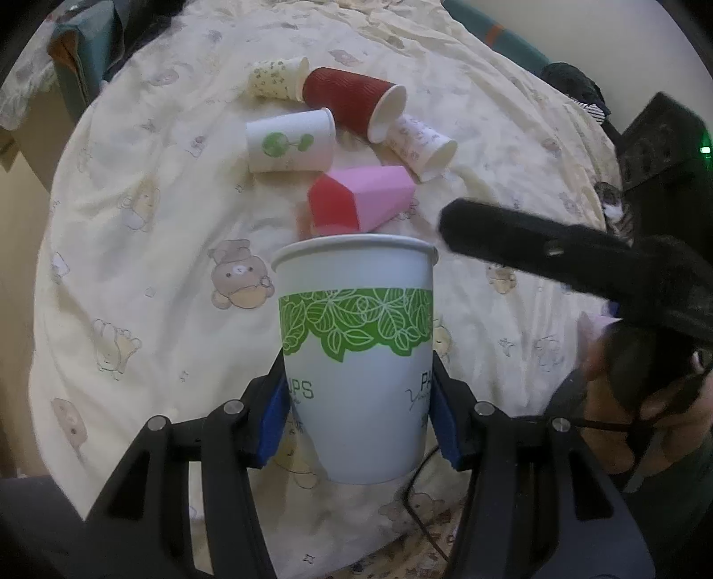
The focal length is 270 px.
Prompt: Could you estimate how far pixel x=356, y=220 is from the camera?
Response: Around 21.3cm

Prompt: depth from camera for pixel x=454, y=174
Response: Around 34.5cm

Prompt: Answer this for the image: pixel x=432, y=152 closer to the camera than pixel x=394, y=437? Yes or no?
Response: No

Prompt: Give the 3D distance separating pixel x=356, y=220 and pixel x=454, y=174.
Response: Around 21.6cm

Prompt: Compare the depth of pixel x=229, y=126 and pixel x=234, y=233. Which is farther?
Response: Pixel x=229, y=126

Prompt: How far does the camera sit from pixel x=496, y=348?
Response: Around 25.2cm

